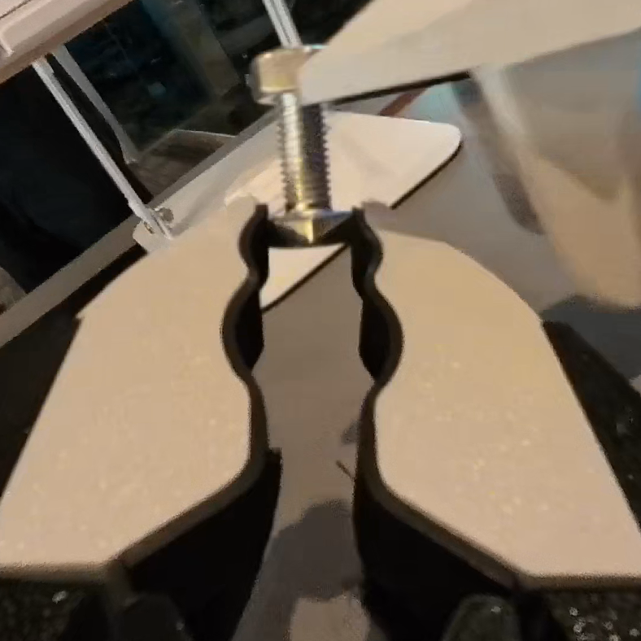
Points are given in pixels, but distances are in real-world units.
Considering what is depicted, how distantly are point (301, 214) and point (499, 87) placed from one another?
0.137 ft

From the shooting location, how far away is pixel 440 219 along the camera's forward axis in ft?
0.997

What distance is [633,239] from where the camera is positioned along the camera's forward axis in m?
0.106

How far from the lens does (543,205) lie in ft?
0.348

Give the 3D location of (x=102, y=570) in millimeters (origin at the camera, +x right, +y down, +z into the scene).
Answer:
(-21, 23, 66)

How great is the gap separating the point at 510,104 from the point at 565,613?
0.072m

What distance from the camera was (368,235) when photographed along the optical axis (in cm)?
11.5

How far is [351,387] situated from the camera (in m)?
0.249

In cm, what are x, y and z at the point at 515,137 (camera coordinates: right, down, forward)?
(3.2, -3.1, 10.3)

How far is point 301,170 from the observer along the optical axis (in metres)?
0.120

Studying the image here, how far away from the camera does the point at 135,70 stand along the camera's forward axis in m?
3.710

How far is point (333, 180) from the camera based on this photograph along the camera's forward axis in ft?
1.244

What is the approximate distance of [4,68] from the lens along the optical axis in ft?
0.977

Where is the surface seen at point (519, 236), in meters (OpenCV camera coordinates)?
(0.083, -0.038, 0.267)
